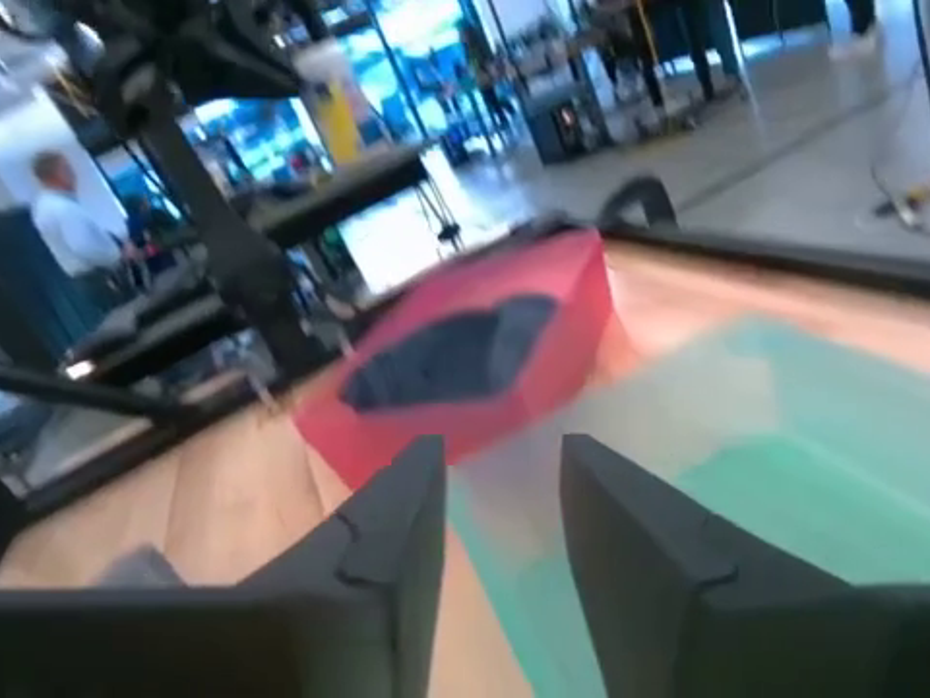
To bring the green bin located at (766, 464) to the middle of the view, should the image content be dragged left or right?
left
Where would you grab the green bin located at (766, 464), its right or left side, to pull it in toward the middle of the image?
left
